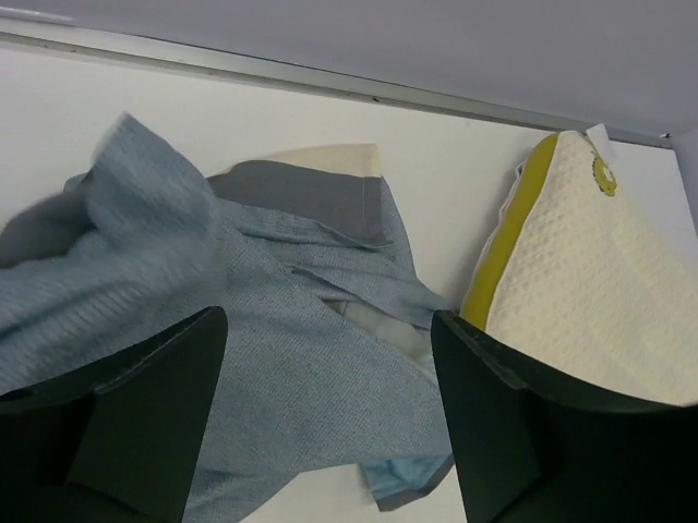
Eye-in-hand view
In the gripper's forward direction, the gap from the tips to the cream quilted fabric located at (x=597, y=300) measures 175 millimetres.
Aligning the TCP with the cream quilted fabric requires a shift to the right.
